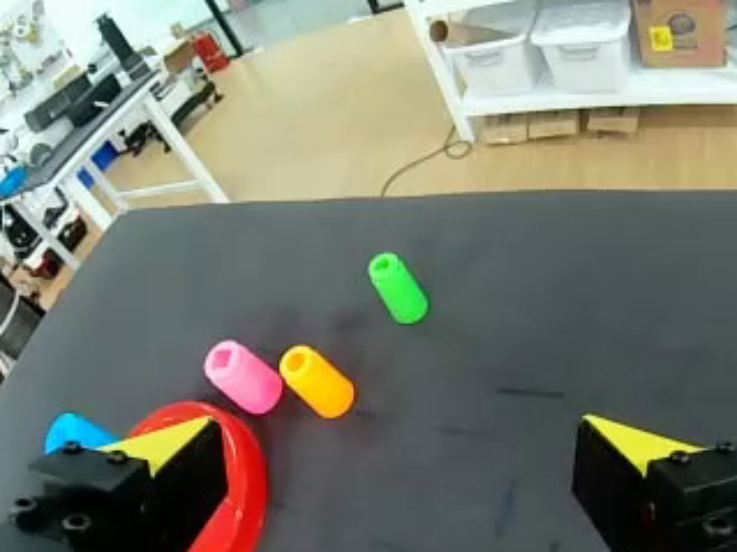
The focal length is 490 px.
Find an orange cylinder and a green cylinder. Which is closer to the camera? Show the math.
Orange cylinder: pixel (308, 373), depth ≈ 30.4 cm
Green cylinder: pixel (400, 292), depth ≈ 34.5 cm
Compare the depths: 30.4 < 34.5
Closer: orange cylinder
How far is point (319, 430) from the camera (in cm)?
32.8
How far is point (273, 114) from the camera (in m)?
2.664
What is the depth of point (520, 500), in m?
0.247
